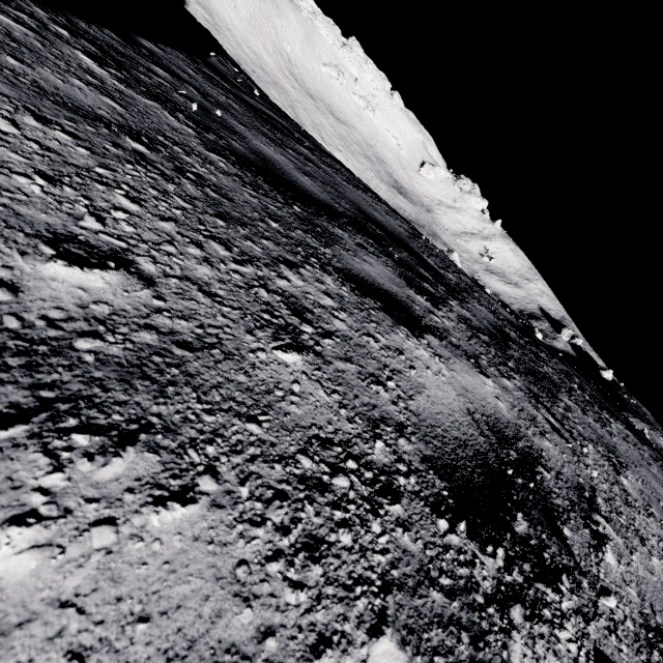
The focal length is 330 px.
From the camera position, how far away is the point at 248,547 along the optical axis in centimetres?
63

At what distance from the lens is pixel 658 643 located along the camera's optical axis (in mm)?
1314

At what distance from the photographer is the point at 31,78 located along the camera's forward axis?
1.20 metres

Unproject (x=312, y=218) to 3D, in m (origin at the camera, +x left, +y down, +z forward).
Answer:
(0.13, -0.75, 2.19)

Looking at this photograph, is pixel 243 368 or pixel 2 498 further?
pixel 243 368

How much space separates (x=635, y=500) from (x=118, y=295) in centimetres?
333

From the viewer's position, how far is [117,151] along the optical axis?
1215 mm

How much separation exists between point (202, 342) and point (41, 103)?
1.06 meters

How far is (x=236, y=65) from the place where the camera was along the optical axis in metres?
6.73

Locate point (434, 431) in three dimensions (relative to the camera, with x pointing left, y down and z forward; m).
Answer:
(-0.40, 0.39, 1.30)

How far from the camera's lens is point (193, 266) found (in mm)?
1049

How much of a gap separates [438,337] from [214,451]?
1.66 metres

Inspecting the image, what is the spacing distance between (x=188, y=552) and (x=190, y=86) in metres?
3.47

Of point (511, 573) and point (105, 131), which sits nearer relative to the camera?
point (511, 573)

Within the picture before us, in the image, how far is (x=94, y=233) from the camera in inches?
35.1

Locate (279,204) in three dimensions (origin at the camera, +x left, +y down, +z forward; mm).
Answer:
(308, -747, 1952)

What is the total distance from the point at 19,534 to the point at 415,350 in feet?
4.94

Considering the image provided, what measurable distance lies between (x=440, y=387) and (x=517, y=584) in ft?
2.49

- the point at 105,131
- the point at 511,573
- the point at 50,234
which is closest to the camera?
the point at 50,234

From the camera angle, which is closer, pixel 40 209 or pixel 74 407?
pixel 74 407

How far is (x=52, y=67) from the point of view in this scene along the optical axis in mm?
1377

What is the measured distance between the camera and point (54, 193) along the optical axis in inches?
35.2

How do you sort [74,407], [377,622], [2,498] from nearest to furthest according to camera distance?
[2,498]
[74,407]
[377,622]
